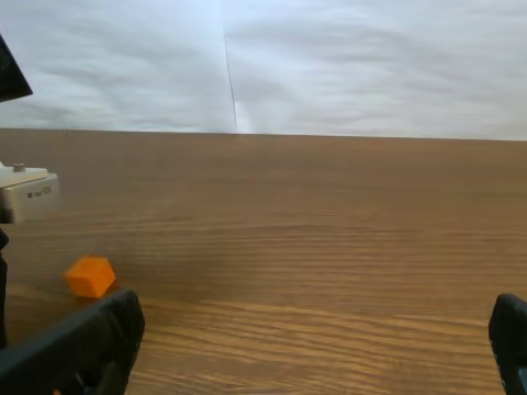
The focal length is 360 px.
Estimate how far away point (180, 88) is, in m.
0.628
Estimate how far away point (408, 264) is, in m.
0.358
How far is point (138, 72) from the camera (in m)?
0.623
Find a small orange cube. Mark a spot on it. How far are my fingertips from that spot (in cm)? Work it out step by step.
Where the fingertips would meet: pixel (315, 311), depth ≈ 9.9 cm
Small orange cube: pixel (90, 275), depth ≈ 32.2 cm
Ahead = object depth − fingertip depth = 32.2 − 9.9 = 22.3 cm
Right of the fingertips ≈ -20.2 cm
Down from the fingertips ≈ 3.7 cm
Straight-line distance = √(ahead² + right² + down²) = √(22.3² + (-20.2)² + 3.7²) = 30.3 cm
